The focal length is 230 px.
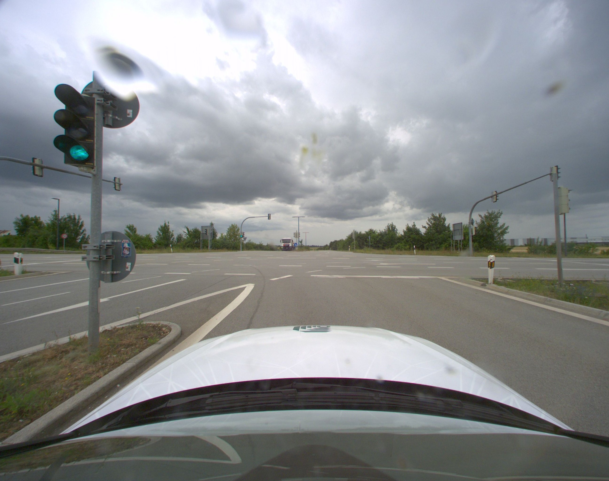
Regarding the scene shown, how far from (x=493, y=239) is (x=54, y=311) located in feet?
131

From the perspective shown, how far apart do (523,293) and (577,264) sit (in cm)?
1550

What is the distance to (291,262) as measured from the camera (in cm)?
1624

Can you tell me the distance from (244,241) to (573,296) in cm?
4513

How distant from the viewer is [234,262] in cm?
1635

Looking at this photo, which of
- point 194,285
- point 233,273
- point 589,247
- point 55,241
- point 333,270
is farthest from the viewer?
point 55,241

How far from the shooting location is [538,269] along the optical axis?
12.6 m

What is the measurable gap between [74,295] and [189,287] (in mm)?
3094

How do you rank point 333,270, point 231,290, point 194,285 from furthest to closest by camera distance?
point 333,270, point 194,285, point 231,290

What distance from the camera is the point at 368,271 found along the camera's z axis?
11451 millimetres

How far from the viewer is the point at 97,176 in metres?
3.18

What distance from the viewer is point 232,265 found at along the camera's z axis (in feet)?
47.8

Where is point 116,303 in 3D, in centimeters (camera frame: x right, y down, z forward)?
(-487, 160, 578)

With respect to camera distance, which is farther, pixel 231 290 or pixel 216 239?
pixel 216 239

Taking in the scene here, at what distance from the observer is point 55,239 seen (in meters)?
33.8

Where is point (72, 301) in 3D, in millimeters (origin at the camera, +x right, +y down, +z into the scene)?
(-6250, 1629, 6030)

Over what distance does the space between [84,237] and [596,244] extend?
2816 inches

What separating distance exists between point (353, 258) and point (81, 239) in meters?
42.0

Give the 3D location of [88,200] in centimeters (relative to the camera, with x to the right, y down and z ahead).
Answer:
(-294, -51, 304)

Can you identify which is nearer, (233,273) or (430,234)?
(233,273)

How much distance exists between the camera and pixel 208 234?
1281 inches

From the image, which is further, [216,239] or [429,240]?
[216,239]

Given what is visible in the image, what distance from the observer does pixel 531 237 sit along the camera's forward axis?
29619 millimetres
